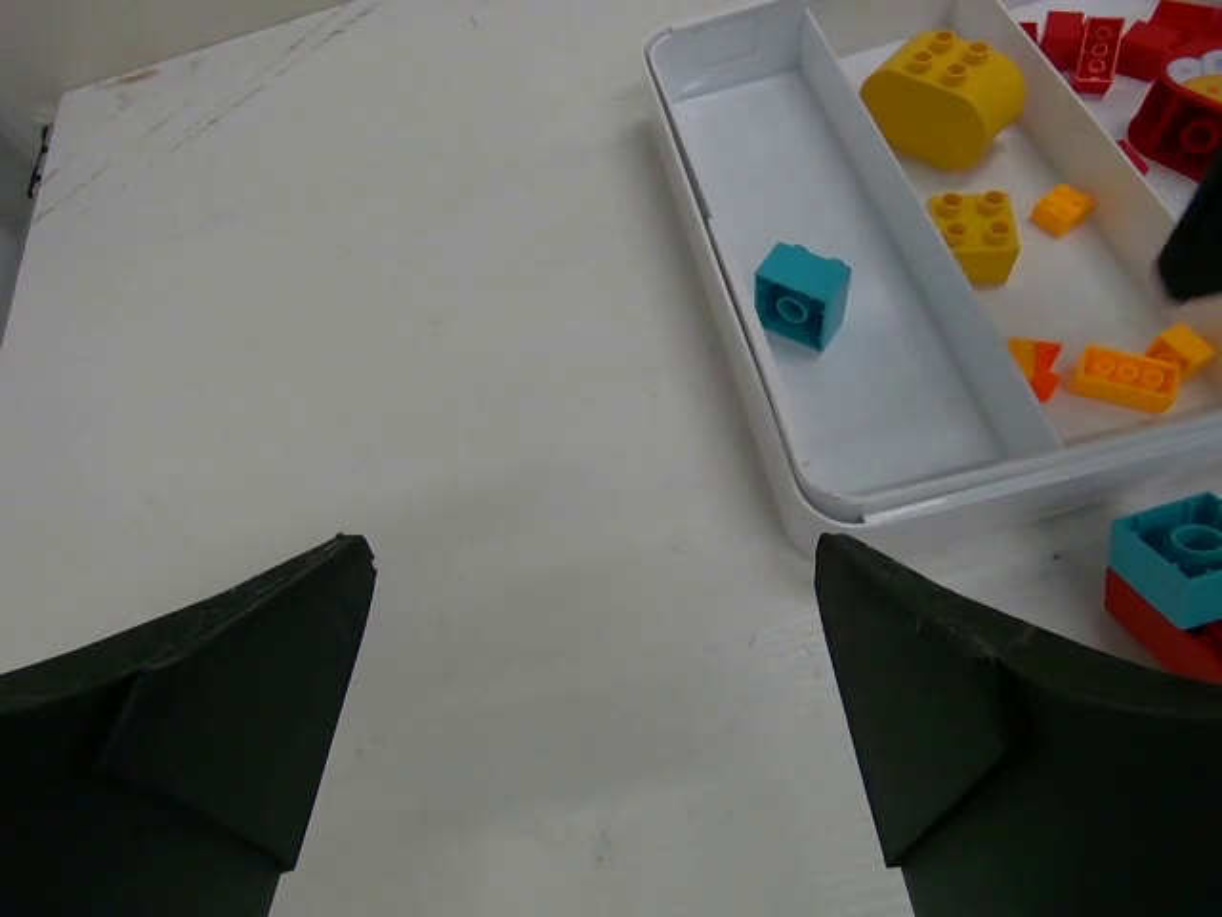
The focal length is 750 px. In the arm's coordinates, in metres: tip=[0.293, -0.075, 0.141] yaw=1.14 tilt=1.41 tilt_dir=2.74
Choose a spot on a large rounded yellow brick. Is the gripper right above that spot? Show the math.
Large rounded yellow brick: at (948, 94)
Spot straight below the gripper: (665, 697)
Gap right in the picture ≈ 0.135 m
Gap up in the picture ≈ 0.229 m
Picture right, in the arm's axes = (cos(yaw), sin(yaw)) = (cos(1.14), sin(1.14)) = (0.418, 0.909)
Picture up, in the arm's axes = (-sin(yaw), cos(yaw)) = (-0.909, 0.418)
Move = gap right × picture right + gap up × picture up = 0.135 × (0.418, 0.909) + 0.229 × (-0.909, 0.418) = (-0.152, 0.218) m
New position = tip + move = (0.293, -0.075) + (-0.152, 0.218) = (0.141, 0.143) m
Length of the move = √((-0.152)² + 0.218²) = 0.266 m
Lined up (within 0.02 m)? 0.266 ≥ 0.02, so no
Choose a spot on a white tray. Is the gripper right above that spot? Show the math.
White tray: at (909, 430)
Spot straight below the gripper: (665, 697)
Gap right in the picture ≈ 0.097 m
Gap up in the picture ≈ 0.092 m
Picture right, in the arm's axes = (cos(yaw), sin(yaw)) = (cos(1.14), sin(1.14)) = (0.418, 0.909)
Picture up, in the arm's axes = (-sin(yaw), cos(yaw)) = (-0.909, 0.418)
Move = gap right × picture right + gap up × picture up = 0.097 × (0.418, 0.909) + 0.092 × (-0.909, 0.418) = (-0.043, 0.127) m
New position = tip + move = (0.293, -0.075) + (-0.043, 0.127) = (0.250, 0.052) m
Length of the move = √((-0.043)² + 0.127²) = 0.134 m
Lined up (within 0.02 m)? 0.134 ≥ 0.02, so no
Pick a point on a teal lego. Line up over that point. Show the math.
Teal lego: at (799, 285)
Spot straight below the gripper: (665, 697)
Gap right in the picture ≈ 0.061 m
Gap up in the picture ≈ 0.139 m
Picture right, in the arm's axes = (cos(yaw), sin(yaw)) = (cos(1.14), sin(1.14)) = (0.418, 0.909)
Picture up, in the arm's axes = (-sin(yaw), cos(yaw)) = (-0.909, 0.418)
Move = gap right × picture right + gap up × picture up = 0.061 × (0.418, 0.909) + 0.139 × (-0.909, 0.418) = (-0.101, 0.114) m
New position = tip + move = (0.293, -0.075) + (-0.101, 0.114) = (0.192, 0.039) m
Length of the move = √((-0.101)² + 0.114²) = 0.152 m
Lined up before the move (within 0.02 m)? 0.152 ≥ 0.02, so no
